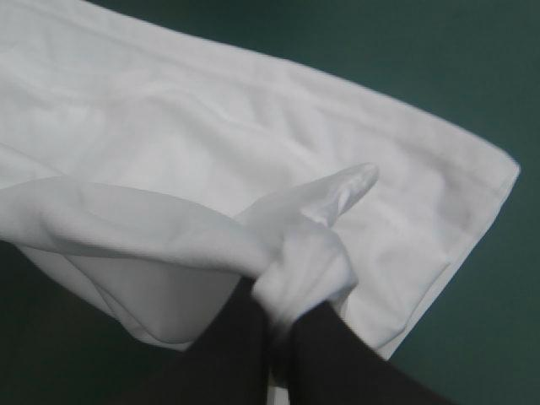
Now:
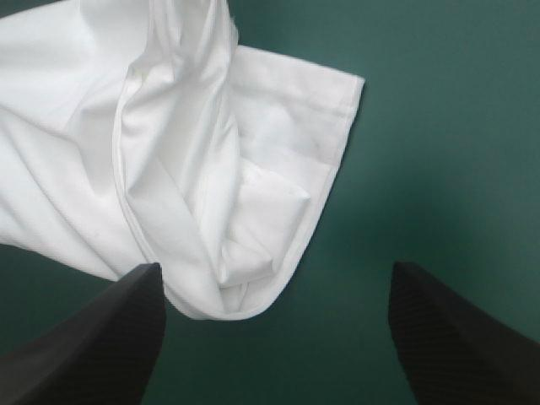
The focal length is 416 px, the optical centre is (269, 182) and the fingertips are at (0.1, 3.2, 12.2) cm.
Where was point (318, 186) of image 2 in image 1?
[456, 254]
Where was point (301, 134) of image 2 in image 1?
[455, 201]
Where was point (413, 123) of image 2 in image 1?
out of view
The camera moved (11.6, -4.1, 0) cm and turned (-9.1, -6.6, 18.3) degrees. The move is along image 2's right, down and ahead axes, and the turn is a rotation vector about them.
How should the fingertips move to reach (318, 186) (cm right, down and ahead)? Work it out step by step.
In image 1: (456, 254)
Lens distortion: small
Corrected for the turn = (456, 254) rotated by (9.1, 6.6, -18.3) degrees = (519, 117)
Disparity in x = 519 - 318 = 201 px
Pixels from centre = 519 - 269 = 250 px
Depth = (focal length × move right - pixels from centre × move ahead) / disparity = (416 × 11.6 - 250 × 0) / 201 = (4825.6 - 0) / 201 = 4825.6 / 201 = 24.0 cm
Right of the camera = (x - centre x) × depth / focal length = (318 - 269) × 24.0 / 416 = 2.8 cm
Down from the camera = (y - centre y) × depth / focal length = (186 - 182) × 24.0 / 416 = 0.2 cm
Offset = (right, down, depth) - fingertips = (2.8, 0.2, 24.0) - (0.1, 3.2, 12.2) = (2.7, -3.0, 11.8) cm
If I closed now, would that point be between the fingertips? no
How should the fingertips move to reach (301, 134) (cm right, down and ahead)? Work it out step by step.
In image 1: (455, 201)
Lens distortion: small
Corrected for the turn = (455, 201) rotated by (9.1, 6.6, -18.3) degrees = (504, 62)
Disparity in x = 504 - 301 = 203 px
Pixels from centre = 504 - 269 = 235 px
Depth = (focal length × move right - pixels from centre × move ahead) / disparity = (416 × 11.6 - 235 × 0) / 203 = (4825.6 - 0) / 203 = 4825.6 / 203 = 23.8 cm
Right of the camera = (x - centre x) × depth / focal length = (301 - 269) × 23.8 / 416 = 1.8 cm
Down from the camera = (y - centre y) × depth / focal length = (134 - 182) × 23.8 / 416 = -2.7 cm
Offset = (right, down, depth) - fingertips = (1.8, -2.7, 23.8) - (0.1, 3.2, 12.2) = (1.7, -5.9, 11.6) cm
If I closed now, would that point be between the fingertips? no
